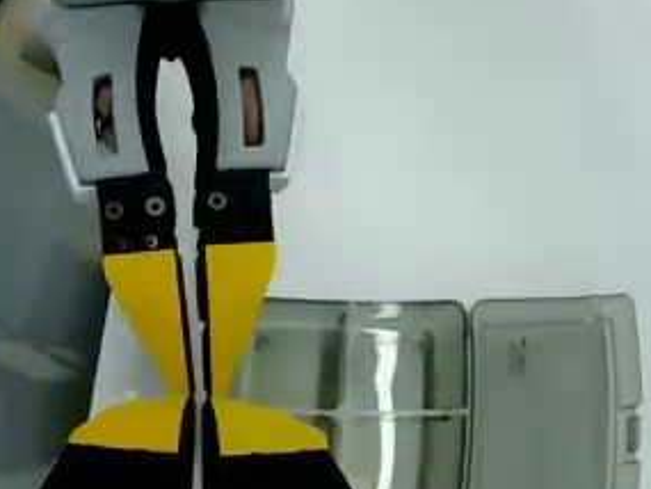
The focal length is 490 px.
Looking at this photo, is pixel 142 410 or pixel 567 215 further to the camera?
pixel 567 215

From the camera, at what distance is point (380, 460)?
0.239 metres

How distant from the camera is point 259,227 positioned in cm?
13.6

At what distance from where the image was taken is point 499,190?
0.996ft

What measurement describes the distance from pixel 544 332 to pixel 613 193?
13.6 cm

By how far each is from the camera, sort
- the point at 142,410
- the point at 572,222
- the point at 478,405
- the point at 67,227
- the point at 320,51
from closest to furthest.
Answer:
the point at 142,410
the point at 478,405
the point at 67,227
the point at 572,222
the point at 320,51

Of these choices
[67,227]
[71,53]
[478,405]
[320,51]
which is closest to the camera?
[71,53]

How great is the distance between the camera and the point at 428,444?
241 millimetres

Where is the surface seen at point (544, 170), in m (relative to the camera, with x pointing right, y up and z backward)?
(0.156, 0.045, -0.311)

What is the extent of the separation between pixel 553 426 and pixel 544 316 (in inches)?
2.32

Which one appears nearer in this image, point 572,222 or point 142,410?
point 142,410

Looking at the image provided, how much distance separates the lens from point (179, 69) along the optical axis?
1.103 ft

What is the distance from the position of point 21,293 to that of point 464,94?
1.066 ft

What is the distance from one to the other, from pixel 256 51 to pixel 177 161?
18.2 centimetres

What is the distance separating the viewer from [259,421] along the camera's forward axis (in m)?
0.098

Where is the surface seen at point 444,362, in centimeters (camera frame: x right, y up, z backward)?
(6.4, -6.1, -24.2)

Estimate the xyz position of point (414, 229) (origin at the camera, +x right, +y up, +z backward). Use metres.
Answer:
(0.055, 0.008, -0.291)

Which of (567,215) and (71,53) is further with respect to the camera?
(567,215)

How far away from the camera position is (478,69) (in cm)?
34.3

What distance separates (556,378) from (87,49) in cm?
26.2

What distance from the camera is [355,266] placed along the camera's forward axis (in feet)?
0.922

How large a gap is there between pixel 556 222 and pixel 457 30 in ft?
0.570

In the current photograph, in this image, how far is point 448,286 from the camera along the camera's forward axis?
0.278 metres
